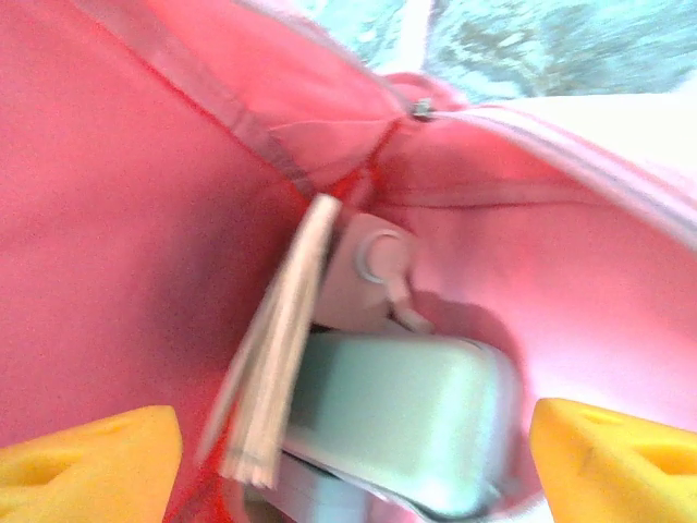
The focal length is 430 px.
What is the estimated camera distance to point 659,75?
0.219 meters

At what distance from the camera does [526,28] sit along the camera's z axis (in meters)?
0.294

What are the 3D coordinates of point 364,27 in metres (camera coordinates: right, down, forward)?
(0.015, -0.261, 0.473)

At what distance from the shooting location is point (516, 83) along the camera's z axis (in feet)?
0.951

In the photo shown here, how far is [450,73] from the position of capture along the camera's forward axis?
1.128 ft

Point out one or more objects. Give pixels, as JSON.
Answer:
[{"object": "book", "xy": [272, 371]}, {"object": "case", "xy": [408, 414]}]

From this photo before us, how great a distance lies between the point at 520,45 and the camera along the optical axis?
0.969 feet

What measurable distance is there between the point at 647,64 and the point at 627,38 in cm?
2.4

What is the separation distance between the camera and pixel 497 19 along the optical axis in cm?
31.9

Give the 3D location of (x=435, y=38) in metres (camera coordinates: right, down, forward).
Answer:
(0.074, -0.195, 0.370)

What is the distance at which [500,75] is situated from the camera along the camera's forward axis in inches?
11.92

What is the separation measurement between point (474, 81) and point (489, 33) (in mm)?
39

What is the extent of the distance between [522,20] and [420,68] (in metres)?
0.096

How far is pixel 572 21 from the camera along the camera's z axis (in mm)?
267
